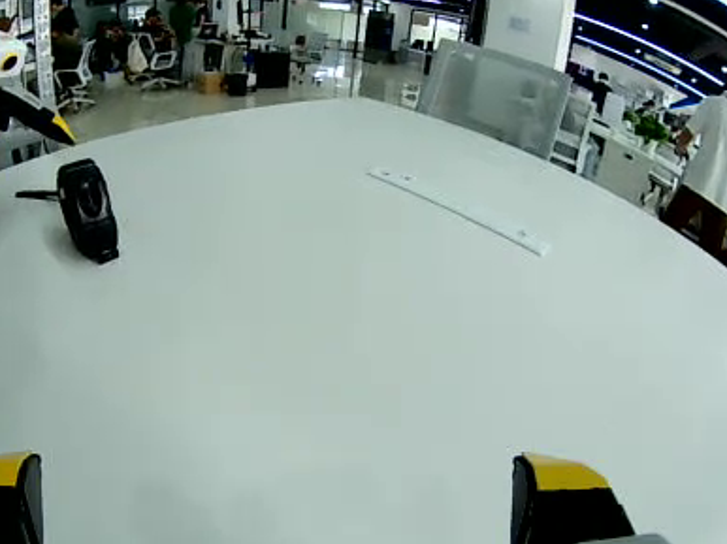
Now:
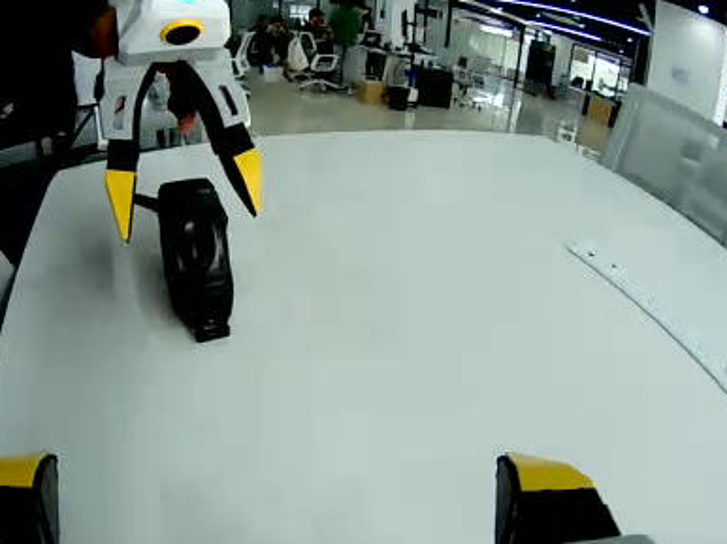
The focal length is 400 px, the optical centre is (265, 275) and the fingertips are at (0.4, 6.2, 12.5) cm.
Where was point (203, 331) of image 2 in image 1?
[102, 256]
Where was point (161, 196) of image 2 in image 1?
[60, 176]
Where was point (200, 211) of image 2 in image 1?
[90, 176]
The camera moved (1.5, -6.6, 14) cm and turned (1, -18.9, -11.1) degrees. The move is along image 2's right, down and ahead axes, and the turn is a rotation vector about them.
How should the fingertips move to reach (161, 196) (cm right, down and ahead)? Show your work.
Same point in image 1: (60, 176)
Lens distortion: too large to triangulate
Estimated depth ≈ 26.5 cm
Right of the camera ≈ -7.2 cm
Down from the camera ≈ -5.4 cm
Offset = (right, down, depth) - fingertips = (-7.2, -5.4, 26.5) - (0.4, 6.2, 12.5) = (-7.6, -11.6, 14.0) cm
Is that point where the fingertips would close? no
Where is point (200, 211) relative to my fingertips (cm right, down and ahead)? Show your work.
Same point in image 1: (90, 176)
Lens distortion: too large to triangulate
Estimated depth ≈ 25.6 cm
Right of the camera = (x - centre x) * depth / focal length = (200 - 265) * 25.6 / 400 = -4.2 cm
Down from the camera = (y - centre y) * depth / focal length = (211 - 275) * 25.6 / 400 = -4.1 cm
Offset = (right, down, depth) - fingertips = (-4.2, -4.1, 25.6) - (0.4, 6.2, 12.5) = (-4.6, -10.3, 13.1) cm
Is that point where the fingertips would close? no
